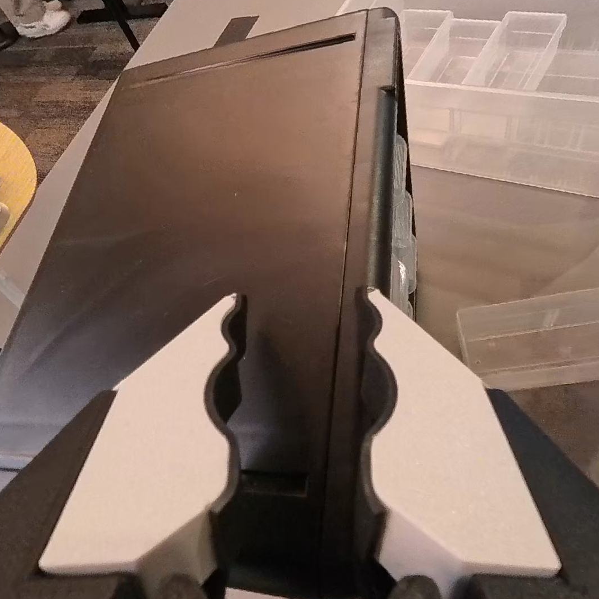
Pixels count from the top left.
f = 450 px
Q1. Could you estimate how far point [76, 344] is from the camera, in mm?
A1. 179 millimetres

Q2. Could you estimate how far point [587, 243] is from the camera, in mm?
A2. 377 millimetres

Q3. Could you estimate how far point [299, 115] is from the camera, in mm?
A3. 213 millimetres

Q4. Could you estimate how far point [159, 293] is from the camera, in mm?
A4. 180 millimetres

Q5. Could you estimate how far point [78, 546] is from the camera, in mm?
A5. 61 millimetres

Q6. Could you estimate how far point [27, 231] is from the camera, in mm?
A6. 595 millimetres

